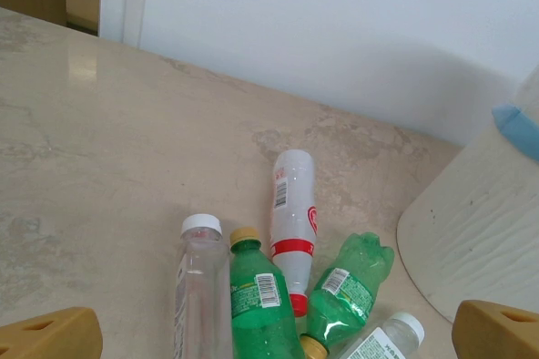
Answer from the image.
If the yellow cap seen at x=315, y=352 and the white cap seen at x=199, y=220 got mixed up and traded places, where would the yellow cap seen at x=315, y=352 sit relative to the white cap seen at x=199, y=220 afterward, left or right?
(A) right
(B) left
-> B
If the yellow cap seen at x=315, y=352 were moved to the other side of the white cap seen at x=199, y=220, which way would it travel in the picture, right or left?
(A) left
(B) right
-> A
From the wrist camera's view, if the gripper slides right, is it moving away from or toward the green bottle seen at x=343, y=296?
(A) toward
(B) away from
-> A
